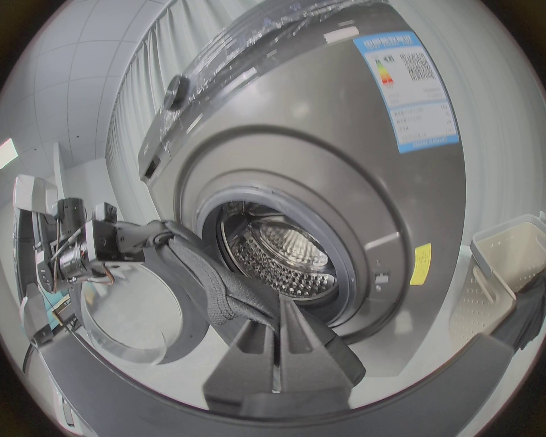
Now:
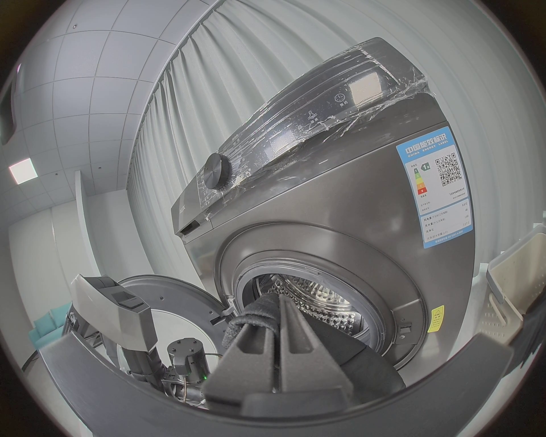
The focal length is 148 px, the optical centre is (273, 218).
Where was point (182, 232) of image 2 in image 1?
[146, 175]
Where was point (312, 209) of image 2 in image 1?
[263, 109]
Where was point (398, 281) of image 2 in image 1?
[370, 201]
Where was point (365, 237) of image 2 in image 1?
[323, 135]
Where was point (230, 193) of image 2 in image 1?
[185, 112]
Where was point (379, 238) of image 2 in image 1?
[340, 136]
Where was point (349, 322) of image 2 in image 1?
[321, 283]
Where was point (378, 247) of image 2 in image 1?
[340, 149]
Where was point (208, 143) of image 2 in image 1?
hidden
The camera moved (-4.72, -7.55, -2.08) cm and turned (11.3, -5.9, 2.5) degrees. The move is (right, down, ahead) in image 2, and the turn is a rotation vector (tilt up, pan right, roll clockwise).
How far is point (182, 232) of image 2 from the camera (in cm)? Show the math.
In image 1: (146, 175)
Lens distortion: too large to triangulate
Estimated depth ≈ 38.5 cm
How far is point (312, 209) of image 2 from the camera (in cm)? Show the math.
In image 1: (263, 109)
Lens distortion: too large to triangulate
Estimated depth ≈ 17.4 cm
